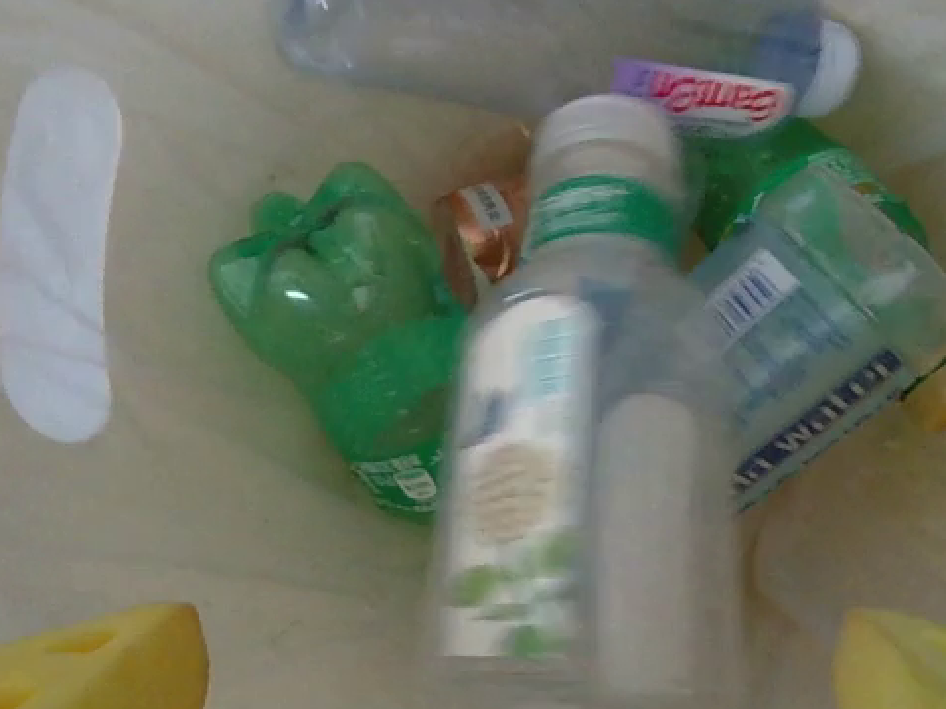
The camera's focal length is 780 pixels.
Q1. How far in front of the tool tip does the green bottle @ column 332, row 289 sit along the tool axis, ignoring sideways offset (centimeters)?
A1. 13.2 centimeters

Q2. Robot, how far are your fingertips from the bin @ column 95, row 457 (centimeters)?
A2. 13.0 centimeters

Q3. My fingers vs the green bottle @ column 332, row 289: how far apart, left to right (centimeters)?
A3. Left by 5.2 centimeters

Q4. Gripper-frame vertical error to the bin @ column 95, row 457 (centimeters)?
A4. Down by 2.7 centimeters

